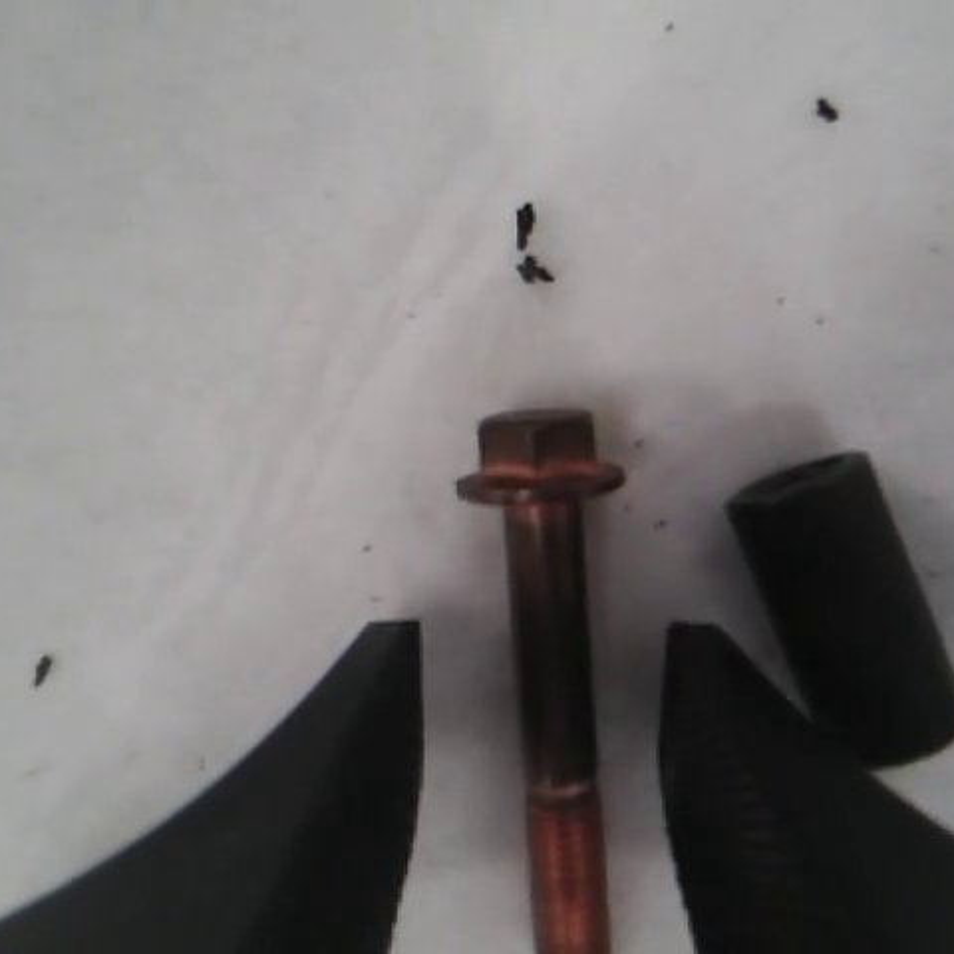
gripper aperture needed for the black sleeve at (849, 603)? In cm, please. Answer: ~1.8 centimetres
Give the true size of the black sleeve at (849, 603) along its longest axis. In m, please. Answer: ~0.036 metres
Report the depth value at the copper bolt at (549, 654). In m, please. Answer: ~0.115 metres
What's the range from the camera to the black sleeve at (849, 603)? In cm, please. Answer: ~11.1 centimetres
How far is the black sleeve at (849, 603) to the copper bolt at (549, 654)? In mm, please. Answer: ~35 millimetres
